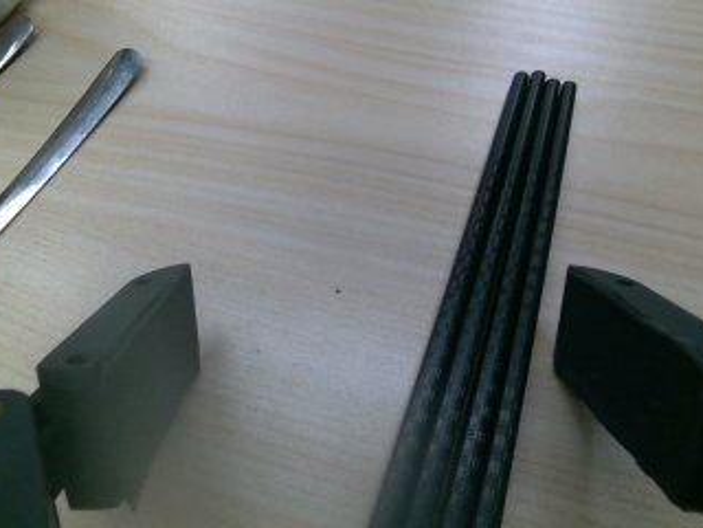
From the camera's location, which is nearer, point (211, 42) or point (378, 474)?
point (378, 474)

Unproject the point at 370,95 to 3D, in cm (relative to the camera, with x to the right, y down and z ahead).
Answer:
(0.5, -5.0, 14.3)

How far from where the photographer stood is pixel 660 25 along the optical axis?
0.536ft

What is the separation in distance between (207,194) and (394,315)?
0.190 feet

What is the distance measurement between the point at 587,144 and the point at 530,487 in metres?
0.094

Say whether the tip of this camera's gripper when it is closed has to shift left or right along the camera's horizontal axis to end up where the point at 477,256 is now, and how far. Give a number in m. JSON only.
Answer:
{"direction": "right", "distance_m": 0.025}

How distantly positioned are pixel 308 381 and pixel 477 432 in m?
0.036

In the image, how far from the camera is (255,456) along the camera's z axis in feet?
0.308

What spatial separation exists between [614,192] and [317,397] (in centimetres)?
9.4

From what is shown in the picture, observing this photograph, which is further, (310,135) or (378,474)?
(310,135)

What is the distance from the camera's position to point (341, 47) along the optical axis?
154mm

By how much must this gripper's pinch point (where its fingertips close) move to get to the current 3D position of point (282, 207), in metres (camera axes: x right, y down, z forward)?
(-0.023, -0.021, 0.010)

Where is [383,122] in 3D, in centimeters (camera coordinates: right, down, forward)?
(0.9, -4.1, 13.8)

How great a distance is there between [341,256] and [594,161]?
0.076 m

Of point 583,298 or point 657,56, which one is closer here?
point 583,298

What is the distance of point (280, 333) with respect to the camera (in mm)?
106

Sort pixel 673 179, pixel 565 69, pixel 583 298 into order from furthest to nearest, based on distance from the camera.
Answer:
pixel 565 69
pixel 673 179
pixel 583 298

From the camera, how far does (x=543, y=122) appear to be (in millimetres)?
136

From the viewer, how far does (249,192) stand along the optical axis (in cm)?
12.5

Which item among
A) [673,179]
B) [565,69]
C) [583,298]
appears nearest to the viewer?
[583,298]

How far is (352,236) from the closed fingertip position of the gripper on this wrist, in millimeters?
15

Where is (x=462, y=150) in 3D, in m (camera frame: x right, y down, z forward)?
(0.031, -0.031, 0.134)

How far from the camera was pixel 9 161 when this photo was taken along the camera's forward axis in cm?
12.8

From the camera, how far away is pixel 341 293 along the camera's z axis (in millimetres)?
112

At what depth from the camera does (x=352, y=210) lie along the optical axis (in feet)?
0.404

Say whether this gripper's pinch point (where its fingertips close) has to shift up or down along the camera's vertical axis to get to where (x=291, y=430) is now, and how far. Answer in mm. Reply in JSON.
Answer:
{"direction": "down", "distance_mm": 27}

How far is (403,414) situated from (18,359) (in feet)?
0.276
